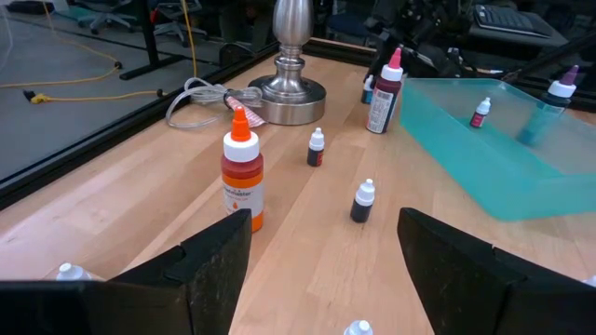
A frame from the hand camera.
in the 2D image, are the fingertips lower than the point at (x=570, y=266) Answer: No.
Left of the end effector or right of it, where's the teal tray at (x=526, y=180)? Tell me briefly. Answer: Should be right.
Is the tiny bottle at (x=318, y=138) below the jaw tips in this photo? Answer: No.
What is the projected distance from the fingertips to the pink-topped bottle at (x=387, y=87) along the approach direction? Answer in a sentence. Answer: That'd be 0.332 m.
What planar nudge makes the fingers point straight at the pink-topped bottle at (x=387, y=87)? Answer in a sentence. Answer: Jog 0.108 m to the right and 0.023 m up.
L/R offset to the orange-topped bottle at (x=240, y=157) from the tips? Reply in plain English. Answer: Roughly 0.057 m to the left for the orange-topped bottle at (x=240, y=157).
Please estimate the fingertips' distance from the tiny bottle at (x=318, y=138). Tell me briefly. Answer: Around 0.255 m, I'd say.
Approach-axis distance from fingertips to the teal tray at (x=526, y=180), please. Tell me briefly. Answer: 0.171 m in the pointing direction.
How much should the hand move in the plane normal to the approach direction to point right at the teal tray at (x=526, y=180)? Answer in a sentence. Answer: The sideways and vertical offset from the gripper's axis to the teal tray at (x=526, y=180) is 0.206 m to the right and 0.051 m down.
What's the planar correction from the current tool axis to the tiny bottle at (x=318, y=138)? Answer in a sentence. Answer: The alignment correction needed for the tiny bottle at (x=318, y=138) in the tool frame is 0.009 m to the right and 0.030 m down.
